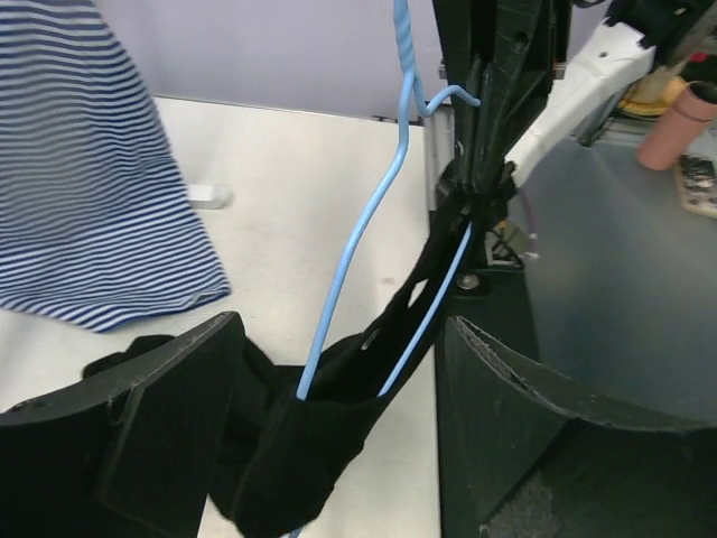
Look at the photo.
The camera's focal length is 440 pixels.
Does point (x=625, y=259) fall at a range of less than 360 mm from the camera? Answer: No
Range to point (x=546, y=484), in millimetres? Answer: 69 mm
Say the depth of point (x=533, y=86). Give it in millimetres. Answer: 255 mm
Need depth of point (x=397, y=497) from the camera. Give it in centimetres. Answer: 44.4 cm
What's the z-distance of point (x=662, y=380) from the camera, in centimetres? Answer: 54.4 cm
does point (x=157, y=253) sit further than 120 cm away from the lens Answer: No
